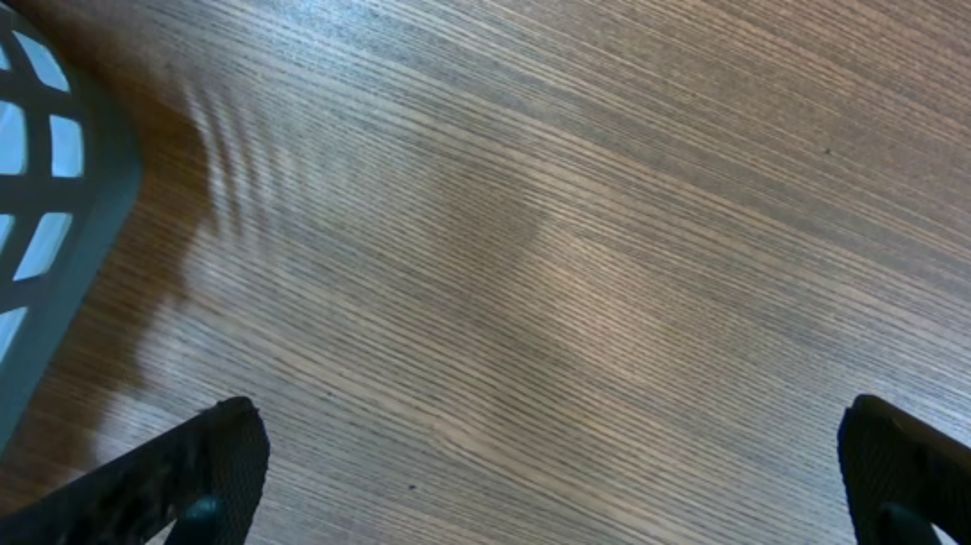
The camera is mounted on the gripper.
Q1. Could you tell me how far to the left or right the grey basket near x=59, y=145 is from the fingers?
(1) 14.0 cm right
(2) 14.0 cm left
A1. 2

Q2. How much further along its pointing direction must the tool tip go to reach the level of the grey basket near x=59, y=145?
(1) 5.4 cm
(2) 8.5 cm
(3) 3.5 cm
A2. 2

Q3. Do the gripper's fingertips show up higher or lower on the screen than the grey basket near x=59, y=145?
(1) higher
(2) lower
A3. 2

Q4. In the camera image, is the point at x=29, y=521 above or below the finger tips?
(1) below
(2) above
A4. 1

